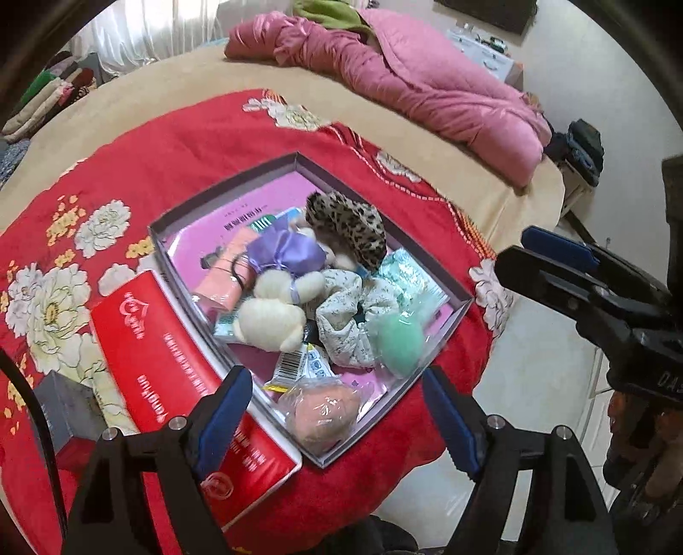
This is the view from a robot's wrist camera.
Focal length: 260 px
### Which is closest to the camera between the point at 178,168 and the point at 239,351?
The point at 239,351.

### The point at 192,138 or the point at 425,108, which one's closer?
The point at 192,138.

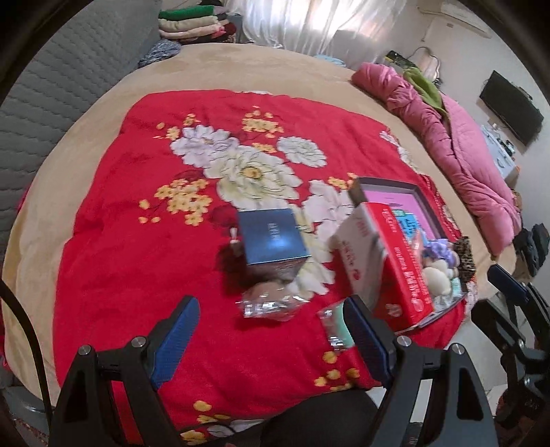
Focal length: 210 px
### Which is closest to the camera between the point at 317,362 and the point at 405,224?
The point at 317,362.

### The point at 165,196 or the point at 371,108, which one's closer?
The point at 165,196.

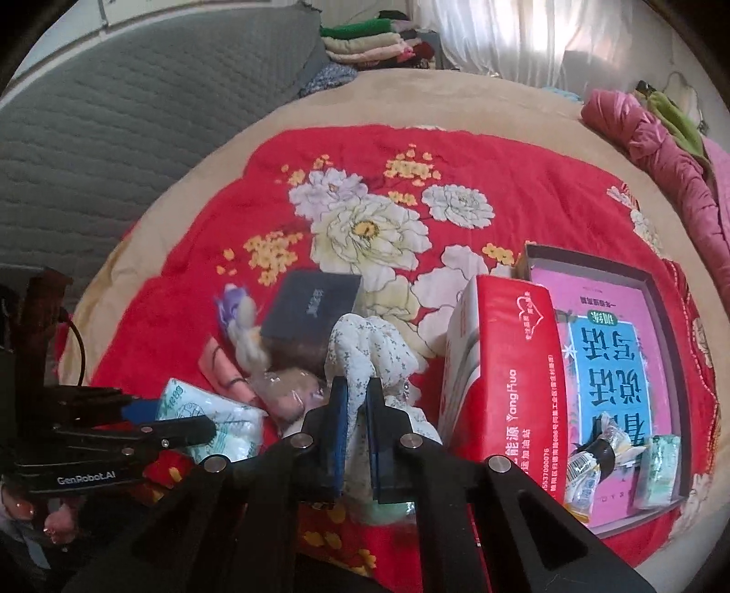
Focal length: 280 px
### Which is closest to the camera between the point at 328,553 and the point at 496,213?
The point at 328,553.

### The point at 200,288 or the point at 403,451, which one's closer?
The point at 403,451.

